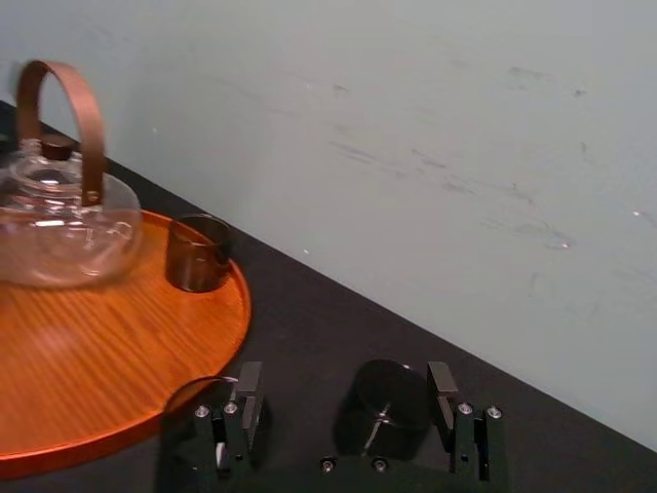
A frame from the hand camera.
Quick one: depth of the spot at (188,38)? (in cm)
54.0
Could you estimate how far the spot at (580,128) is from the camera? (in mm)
372
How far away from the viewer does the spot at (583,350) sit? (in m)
0.428
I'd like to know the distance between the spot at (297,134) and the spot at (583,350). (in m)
0.410
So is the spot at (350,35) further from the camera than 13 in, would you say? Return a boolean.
true
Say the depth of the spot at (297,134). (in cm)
50.7
